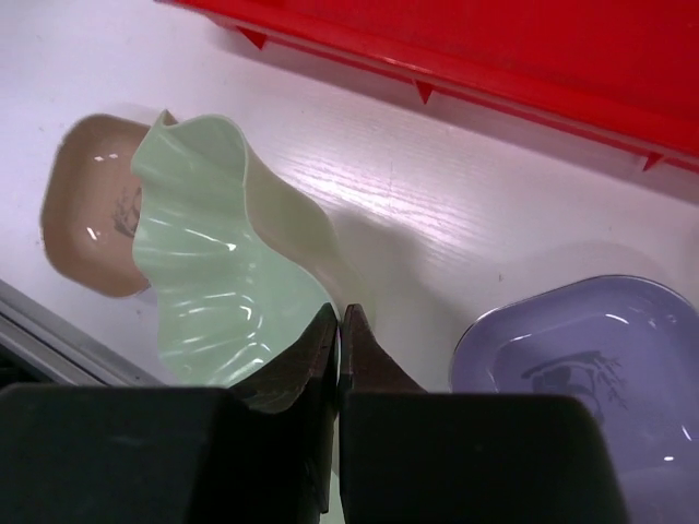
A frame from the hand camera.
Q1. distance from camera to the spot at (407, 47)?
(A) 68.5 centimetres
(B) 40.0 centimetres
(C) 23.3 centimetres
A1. (C)

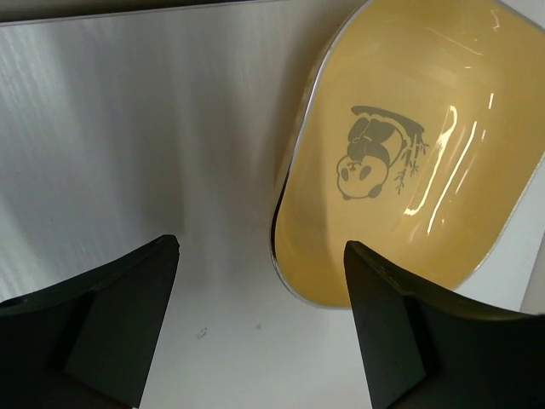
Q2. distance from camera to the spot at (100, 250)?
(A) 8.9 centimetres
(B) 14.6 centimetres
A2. (B)

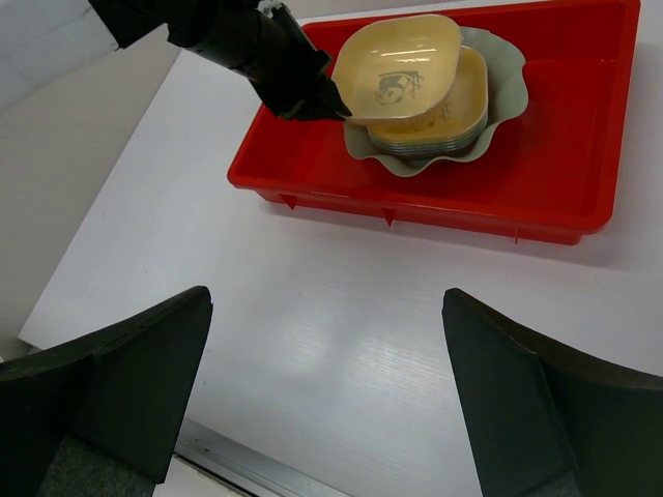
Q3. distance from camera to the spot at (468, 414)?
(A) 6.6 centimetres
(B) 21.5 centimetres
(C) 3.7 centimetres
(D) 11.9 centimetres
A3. (D)

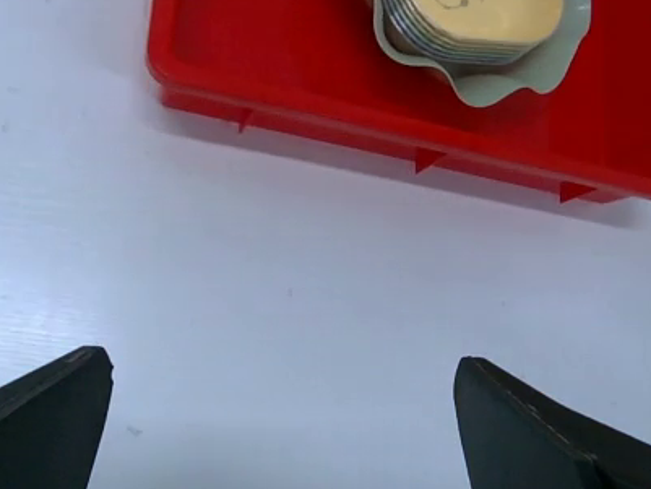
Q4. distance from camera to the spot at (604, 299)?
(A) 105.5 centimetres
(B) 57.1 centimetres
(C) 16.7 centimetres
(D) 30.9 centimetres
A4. (B)

